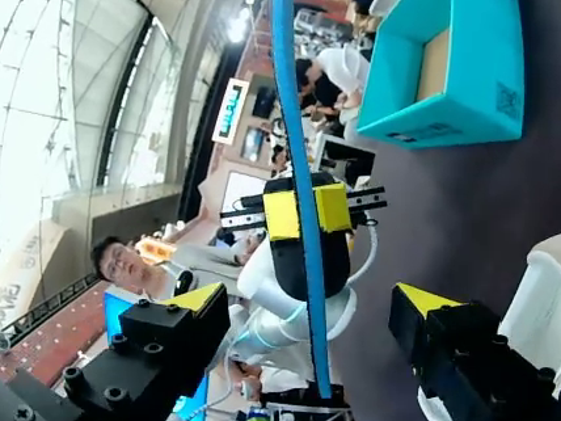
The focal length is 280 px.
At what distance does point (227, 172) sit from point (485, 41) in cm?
712.4

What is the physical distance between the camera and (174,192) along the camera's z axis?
7.127 metres

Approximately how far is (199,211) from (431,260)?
748.7 cm

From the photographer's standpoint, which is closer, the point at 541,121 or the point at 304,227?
the point at 304,227

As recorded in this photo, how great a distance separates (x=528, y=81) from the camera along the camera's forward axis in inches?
8.94

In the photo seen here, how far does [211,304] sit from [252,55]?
7.132m

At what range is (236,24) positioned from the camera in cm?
556.9

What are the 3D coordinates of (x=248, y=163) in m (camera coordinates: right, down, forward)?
(-0.837, -1.203, 7.023)

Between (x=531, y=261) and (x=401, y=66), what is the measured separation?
1.972 ft

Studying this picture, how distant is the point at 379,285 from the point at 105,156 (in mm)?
6160

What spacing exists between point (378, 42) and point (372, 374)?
2.575 feet

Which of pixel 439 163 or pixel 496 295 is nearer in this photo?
pixel 496 295

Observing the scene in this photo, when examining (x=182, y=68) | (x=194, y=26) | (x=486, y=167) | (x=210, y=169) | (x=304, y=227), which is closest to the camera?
(x=304, y=227)

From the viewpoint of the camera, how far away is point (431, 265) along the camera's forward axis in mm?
423

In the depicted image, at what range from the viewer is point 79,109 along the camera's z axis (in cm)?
404.2

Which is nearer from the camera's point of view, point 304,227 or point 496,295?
point 304,227

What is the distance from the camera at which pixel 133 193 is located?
6040 millimetres

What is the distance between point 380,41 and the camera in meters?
0.557

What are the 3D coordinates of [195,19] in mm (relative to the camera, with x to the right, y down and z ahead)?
(-2141, -4407, 5150)

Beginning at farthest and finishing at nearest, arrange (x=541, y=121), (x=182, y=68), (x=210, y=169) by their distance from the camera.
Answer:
(x=210, y=169) > (x=182, y=68) > (x=541, y=121)

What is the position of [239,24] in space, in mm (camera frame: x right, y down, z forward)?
(-1130, -4462, 5562)

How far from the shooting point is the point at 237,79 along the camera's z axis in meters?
6.443

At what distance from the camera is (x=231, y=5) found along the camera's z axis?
205.42 inches
